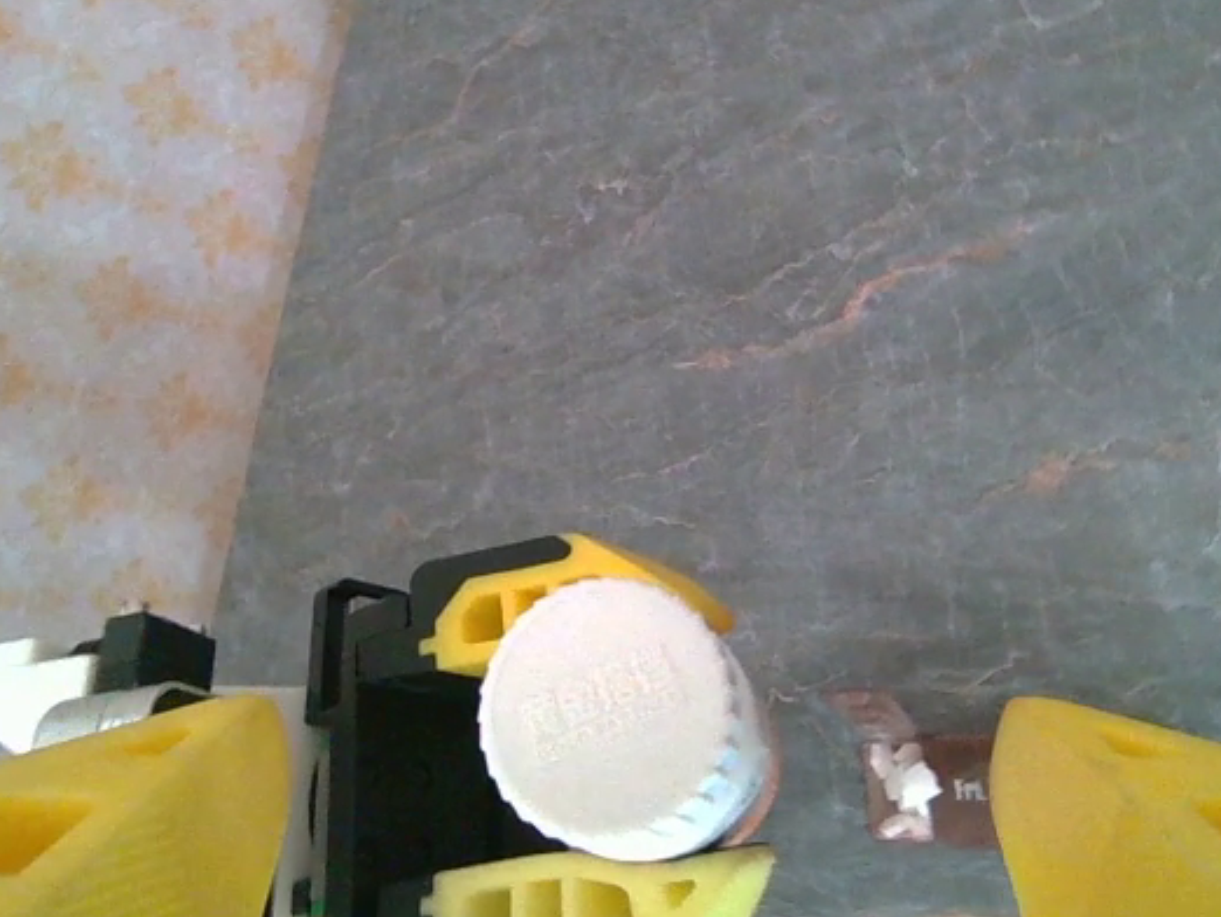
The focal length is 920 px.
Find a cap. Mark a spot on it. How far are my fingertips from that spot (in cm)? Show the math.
Where the fingertips would meet: at (642, 741), depth ≈ 9.3 cm
Cap: at (611, 716), depth ≈ 14.1 cm
Forward = object depth - fingertip depth = 14.1 - 9.3 = 4.8 cm
Right of the fingertips ≈ -0.5 cm
Down from the fingertips ≈ 1.4 cm
Total distance = sqrt(forward^2 + right^2 + down^2) = sqrt(4.8^2 + (-0.5)^2 + 1.4^2) = 5.0 cm
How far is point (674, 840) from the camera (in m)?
0.141
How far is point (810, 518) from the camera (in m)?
0.418
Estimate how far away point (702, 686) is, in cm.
14.1
